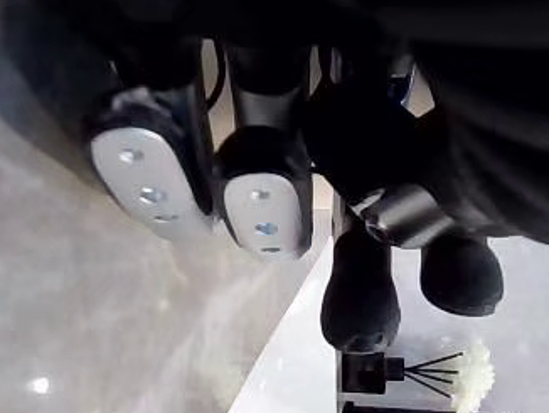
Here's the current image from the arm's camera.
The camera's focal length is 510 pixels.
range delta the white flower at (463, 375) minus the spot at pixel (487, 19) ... 0.42 m
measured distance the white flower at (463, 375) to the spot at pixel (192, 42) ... 0.48 m
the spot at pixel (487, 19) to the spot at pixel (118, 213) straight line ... 0.08 m
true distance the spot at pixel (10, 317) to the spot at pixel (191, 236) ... 0.04 m
